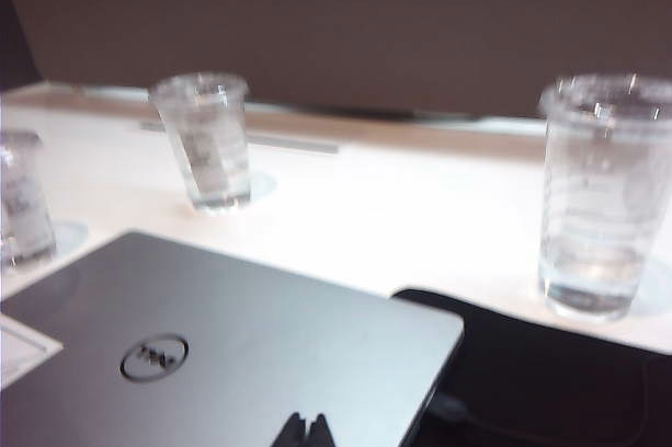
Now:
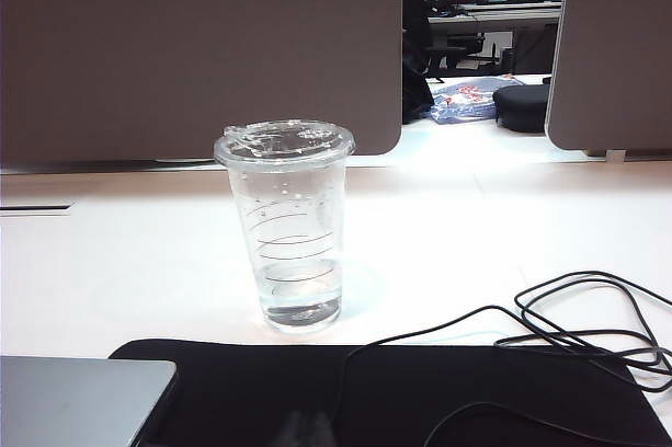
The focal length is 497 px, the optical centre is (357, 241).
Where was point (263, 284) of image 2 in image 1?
[551, 257]
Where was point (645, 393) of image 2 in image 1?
out of view
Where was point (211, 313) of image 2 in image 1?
[479, 276]
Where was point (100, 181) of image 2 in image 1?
[361, 130]
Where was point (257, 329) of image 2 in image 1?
[529, 303]
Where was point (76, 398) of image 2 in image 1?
[373, 329]
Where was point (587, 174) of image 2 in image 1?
out of view
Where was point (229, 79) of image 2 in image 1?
[510, 35]
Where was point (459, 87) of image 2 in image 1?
out of view
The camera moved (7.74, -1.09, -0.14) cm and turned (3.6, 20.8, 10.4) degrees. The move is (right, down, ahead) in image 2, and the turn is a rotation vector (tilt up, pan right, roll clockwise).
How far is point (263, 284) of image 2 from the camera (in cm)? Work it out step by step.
Match in image 1: (551, 257)
Lens distortion: small
Without the rotation = (551, 257) rotated by (-3.6, -20.8, -10.4) degrees = (365, 269)
Parallax in x = 365 - 263 = 102 px
Pixels from centre = 365 - 357 = 8 px
Depth = (focal length * move right - pixels from centre * move ahead) / parallax = (497 * 7.74 - 8 * (-0.14)) / 102 = (3846.78 - (-1.12)) / 102 = 3847.9 / 102 = 37.7 cm
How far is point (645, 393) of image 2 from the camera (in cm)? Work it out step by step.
Match in image 1: out of view, so can't triangulate
Estimated depth: about 31.7 cm
